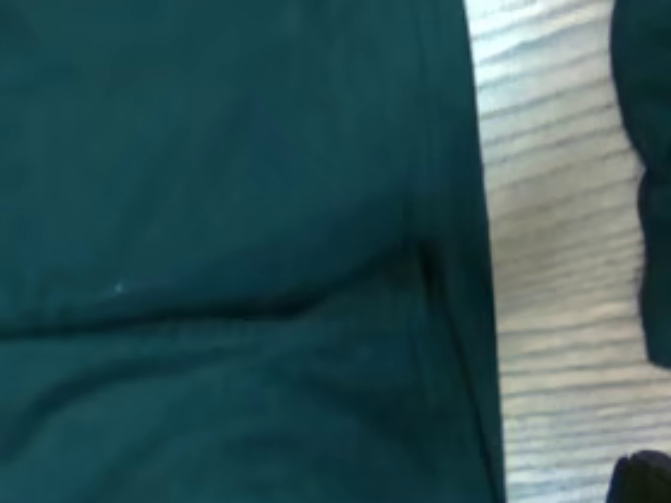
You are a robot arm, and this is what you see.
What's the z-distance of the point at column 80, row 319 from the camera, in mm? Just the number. 363
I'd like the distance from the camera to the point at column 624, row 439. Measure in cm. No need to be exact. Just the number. 34
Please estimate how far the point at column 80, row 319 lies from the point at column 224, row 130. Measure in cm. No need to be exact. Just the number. 12
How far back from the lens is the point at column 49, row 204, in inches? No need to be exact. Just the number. 14
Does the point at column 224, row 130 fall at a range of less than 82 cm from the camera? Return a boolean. True
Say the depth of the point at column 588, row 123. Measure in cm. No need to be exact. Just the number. 32
